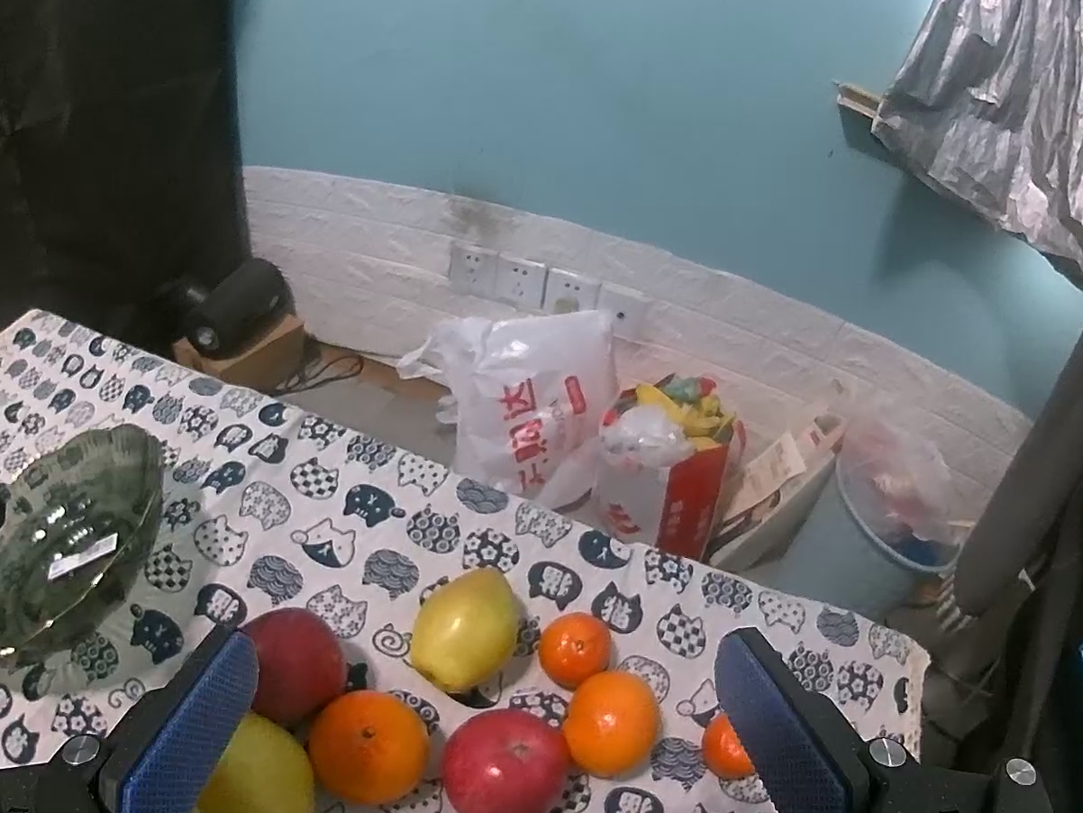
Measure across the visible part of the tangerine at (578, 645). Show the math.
True size ≈ 4.8 cm
Edge pixels: (542, 668), (607, 627)
Size in pixels = √((607 − 542)² + (668 − 627)²) = 77 px
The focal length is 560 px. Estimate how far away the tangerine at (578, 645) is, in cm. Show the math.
Depth = focal length × true size / size in pixels = 560 × 4.8 / 77 = 34.9 cm
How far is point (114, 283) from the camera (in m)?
0.790
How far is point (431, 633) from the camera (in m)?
0.322
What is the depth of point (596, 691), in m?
0.300
